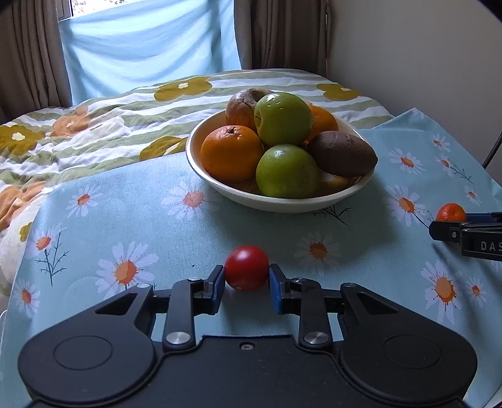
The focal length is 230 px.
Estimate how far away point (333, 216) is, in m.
0.207
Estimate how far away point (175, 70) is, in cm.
121.4
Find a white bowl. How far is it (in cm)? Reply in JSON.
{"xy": [282, 206], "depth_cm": 17.8}
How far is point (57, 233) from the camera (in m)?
0.199
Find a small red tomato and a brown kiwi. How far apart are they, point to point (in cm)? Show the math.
Small red tomato: pixel (247, 267), depth ~ 14.2 cm
Brown kiwi: pixel (344, 154), depth ~ 18.3 cm
Gap in the image plane ~ 11.9 cm
Depth gap = 18.3 - 14.2 = 4.1 cm
Straight-line distance = sqrt(gap in the image plane**2 + depth gap**2) = sqrt(11.9**2 + 4.1**2) = 12.6 cm
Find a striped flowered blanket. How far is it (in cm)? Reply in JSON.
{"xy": [110, 126], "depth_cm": 74.1}
